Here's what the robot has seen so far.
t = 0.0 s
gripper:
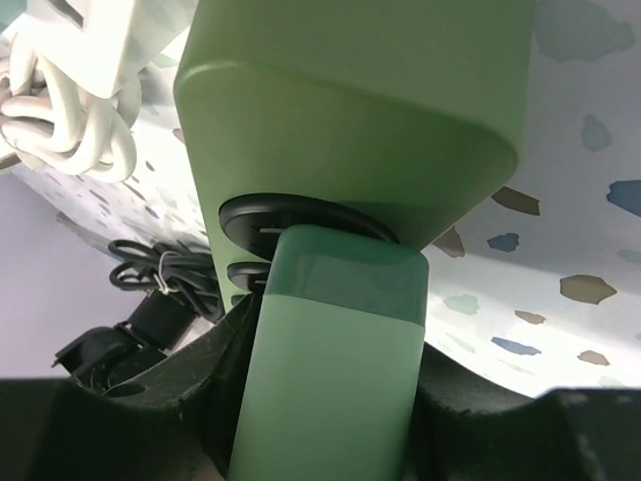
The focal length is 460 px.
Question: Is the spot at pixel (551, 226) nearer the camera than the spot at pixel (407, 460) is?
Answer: no

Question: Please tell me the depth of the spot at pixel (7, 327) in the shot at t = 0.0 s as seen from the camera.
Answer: Approximately 66.6 cm.

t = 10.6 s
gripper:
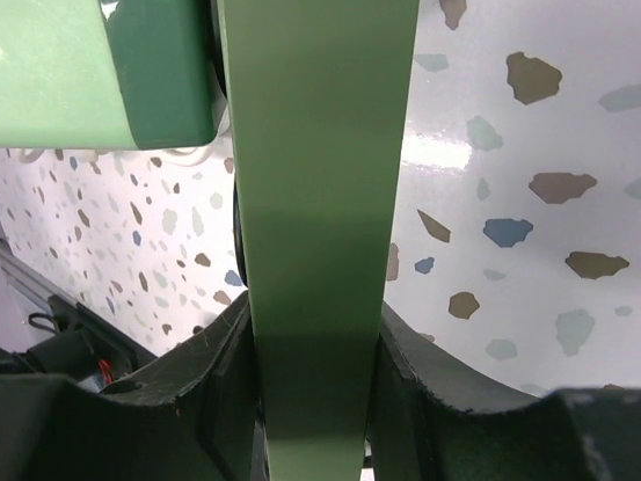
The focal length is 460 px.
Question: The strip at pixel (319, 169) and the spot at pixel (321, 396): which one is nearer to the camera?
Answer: Pretty sure it's the strip at pixel (319, 169).

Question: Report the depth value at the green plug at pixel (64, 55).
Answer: The green plug at pixel (64, 55) sits about 6.6 cm away.

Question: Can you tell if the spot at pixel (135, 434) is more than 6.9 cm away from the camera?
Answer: no

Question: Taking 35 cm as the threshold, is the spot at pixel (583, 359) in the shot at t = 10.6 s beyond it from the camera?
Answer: no

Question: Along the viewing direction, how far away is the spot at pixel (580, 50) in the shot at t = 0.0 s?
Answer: Maybe 7.2 cm.

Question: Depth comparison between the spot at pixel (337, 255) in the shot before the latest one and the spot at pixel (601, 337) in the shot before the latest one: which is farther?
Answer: The more distant is the spot at pixel (601, 337) in the shot before the latest one.

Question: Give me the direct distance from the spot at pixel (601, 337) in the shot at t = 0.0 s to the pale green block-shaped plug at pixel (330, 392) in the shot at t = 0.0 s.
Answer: approx 10.2 cm

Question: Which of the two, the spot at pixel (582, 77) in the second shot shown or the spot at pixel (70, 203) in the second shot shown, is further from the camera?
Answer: The spot at pixel (70, 203) in the second shot shown.

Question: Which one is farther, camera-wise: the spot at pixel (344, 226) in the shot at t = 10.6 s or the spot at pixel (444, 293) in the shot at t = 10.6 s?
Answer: I think the spot at pixel (444, 293) in the shot at t = 10.6 s.

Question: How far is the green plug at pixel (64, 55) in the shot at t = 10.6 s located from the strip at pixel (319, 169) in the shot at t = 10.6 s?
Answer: Around 4.2 cm.

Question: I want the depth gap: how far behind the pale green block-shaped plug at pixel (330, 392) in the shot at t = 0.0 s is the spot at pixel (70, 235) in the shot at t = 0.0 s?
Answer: Looks like 63.1 cm.

